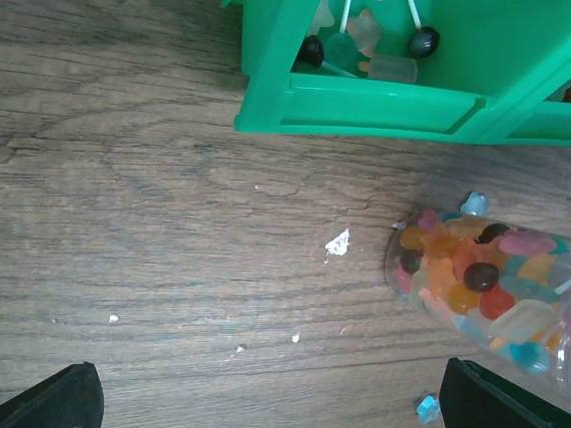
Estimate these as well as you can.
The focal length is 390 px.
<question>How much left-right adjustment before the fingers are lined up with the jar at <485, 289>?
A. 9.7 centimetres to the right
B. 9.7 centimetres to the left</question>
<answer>A.</answer>
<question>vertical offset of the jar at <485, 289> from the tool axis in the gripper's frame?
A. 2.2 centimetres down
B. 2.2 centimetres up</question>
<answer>A.</answer>
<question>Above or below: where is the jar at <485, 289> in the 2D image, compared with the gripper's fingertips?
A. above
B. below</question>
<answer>A.</answer>
